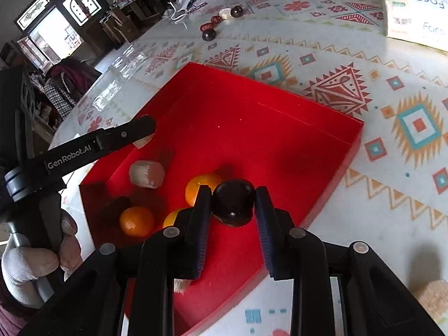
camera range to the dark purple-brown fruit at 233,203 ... 10.4 cm
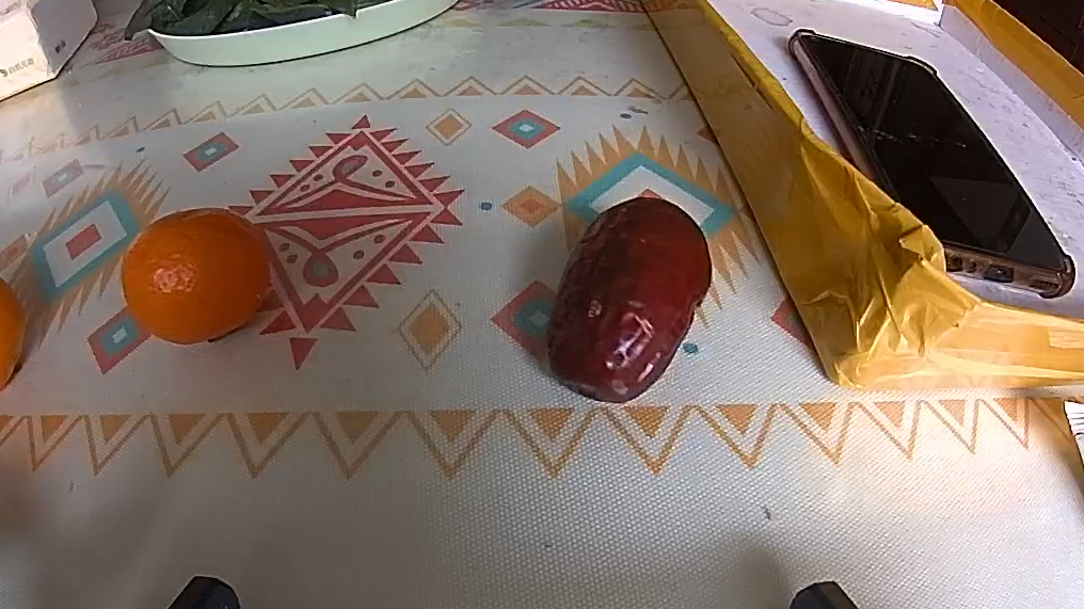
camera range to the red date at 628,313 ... 12.4 cm
